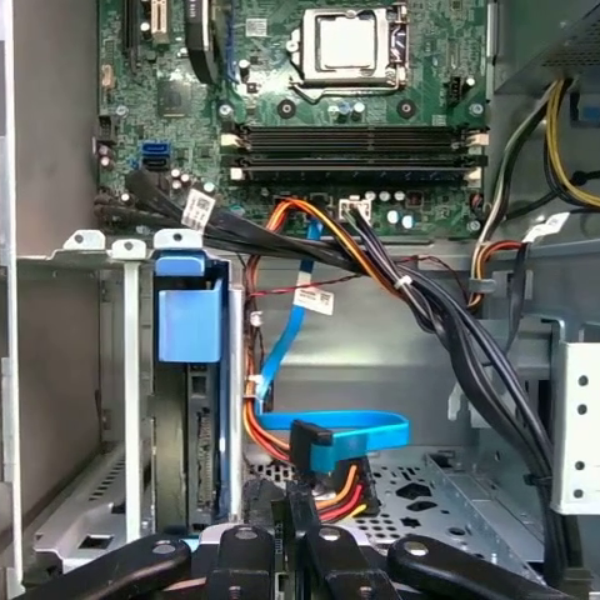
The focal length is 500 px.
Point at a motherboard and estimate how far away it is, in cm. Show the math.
Pixel: (341, 105)
Edge pixels: (99, 119), (485, 119)
Span in pixels = 485 - 99 = 386 px
True span: about 24.0 cm
Distance from the camera = focal length * true span / span in pixels = 500 * 24.0 / 386 = 31.1 cm
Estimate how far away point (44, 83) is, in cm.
24.4
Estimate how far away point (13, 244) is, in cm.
17.0
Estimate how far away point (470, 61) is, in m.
0.31
